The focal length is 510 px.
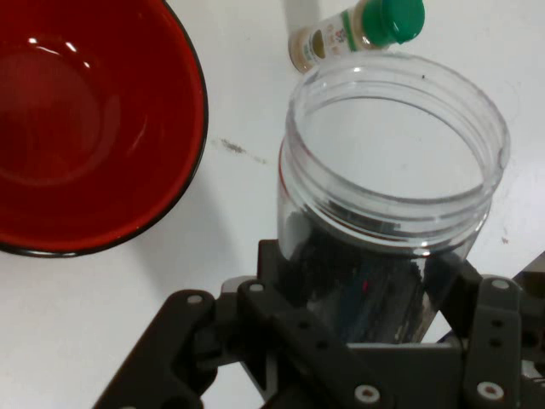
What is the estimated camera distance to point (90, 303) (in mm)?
313

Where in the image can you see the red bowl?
(85,128)

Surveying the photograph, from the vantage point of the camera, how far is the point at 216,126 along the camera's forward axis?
14.51 inches

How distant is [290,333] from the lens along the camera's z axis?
0.11 meters

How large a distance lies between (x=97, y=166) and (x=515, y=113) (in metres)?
0.48

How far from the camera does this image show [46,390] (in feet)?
0.97

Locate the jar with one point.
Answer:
[391, 195]

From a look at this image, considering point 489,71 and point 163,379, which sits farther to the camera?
point 489,71

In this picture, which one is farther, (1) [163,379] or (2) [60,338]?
(2) [60,338]

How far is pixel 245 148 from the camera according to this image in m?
0.38

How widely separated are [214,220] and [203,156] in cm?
4.6

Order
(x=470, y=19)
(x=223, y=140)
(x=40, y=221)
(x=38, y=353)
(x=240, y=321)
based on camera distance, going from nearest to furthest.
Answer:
(x=240, y=321), (x=40, y=221), (x=38, y=353), (x=223, y=140), (x=470, y=19)

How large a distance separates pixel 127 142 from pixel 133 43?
5.7 centimetres

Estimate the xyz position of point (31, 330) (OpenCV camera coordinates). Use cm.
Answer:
(-13.6, 7.1, 29.4)

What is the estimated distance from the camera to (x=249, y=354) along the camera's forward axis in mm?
138

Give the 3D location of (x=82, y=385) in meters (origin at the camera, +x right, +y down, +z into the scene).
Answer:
(-0.113, 0.107, 0.307)

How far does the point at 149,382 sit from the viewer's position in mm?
103

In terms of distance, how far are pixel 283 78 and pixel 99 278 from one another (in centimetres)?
20.4

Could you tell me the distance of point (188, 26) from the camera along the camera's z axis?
0.36 metres
